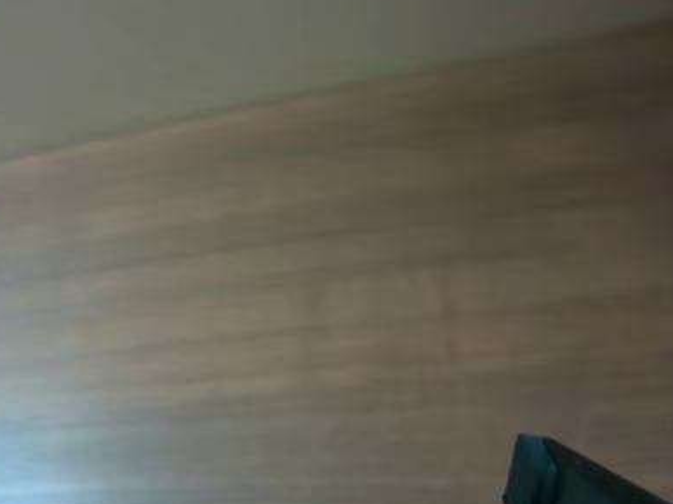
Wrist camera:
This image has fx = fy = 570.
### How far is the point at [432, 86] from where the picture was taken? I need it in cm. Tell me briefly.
From the lens, the point at [432, 86] is about 65.4 cm away.

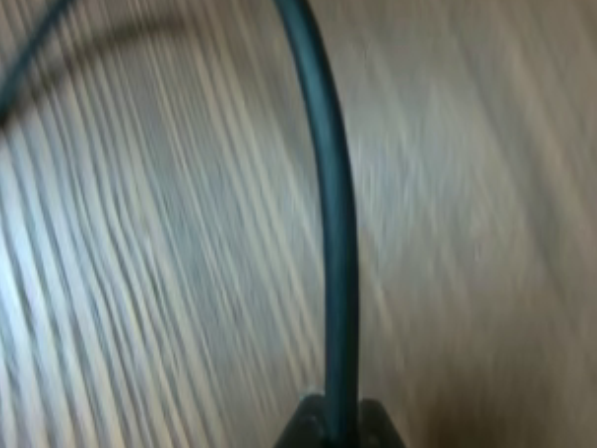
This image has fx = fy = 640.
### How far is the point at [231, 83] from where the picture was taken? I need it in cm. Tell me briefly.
From the lens, the point at [231, 83] is about 14.3 cm away.

